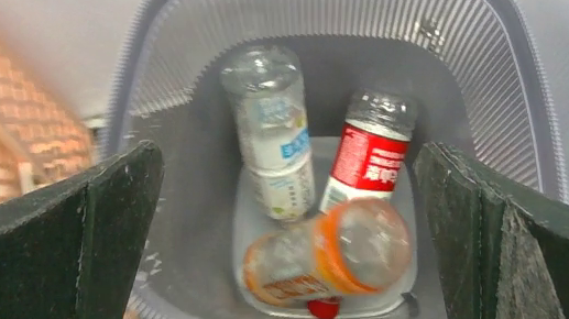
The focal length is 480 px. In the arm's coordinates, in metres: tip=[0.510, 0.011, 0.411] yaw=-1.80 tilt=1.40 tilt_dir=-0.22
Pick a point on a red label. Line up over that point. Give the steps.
Red label: pixel (369, 157)
Spot straight below the gripper: (318, 287)
Gap right in the image: about 0.047 m
Gap up in the image: about 0.106 m
Image right, in the arm's axes = (cos(yaw), sin(yaw)) = (cos(-1.80), sin(-1.80)) = (-0.227, -0.974)
Image up, in the arm's axes = (-sin(yaw), cos(yaw)) = (0.974, -0.227)
Move = gap right * image right + gap up * image up = 0.047 * (-0.227, -0.974) + 0.106 * (0.974, -0.227) = (0.093, -0.070) m
New position = tip + move = (0.510, 0.011) + (0.093, -0.070) = (0.603, -0.059) m
Length of the move = sqrt(0.093^2 + (-0.070)^2) = 0.116 m
Lined up to begin with (within 0.02 m)? 0.116 >= 0.02, so no
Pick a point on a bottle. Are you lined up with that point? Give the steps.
Bottle: pixel (382, 112)
Spot straight below the gripper: (318, 287)
Gap right in the image: about 0.061 m
Gap up in the image: about 0.144 m
Image right, in the arm's axes = (cos(yaw), sin(yaw)) = (cos(-1.80), sin(-1.80)) = (-0.227, -0.974)
Image up, in the arm's axes = (-sin(yaw), cos(yaw)) = (0.974, -0.227)
Move = gap right * image right + gap up * image up = 0.061 * (-0.227, -0.974) + 0.144 * (0.974, -0.227) = (0.126, -0.092) m
New position = tip + move = (0.510, 0.011) + (0.126, -0.092) = (0.636, -0.081) m
Length of the move = sqrt(0.126^2 + (-0.092)^2) = 0.156 m
Lined up (within 0.02 m)? 0.156 >= 0.02, so no
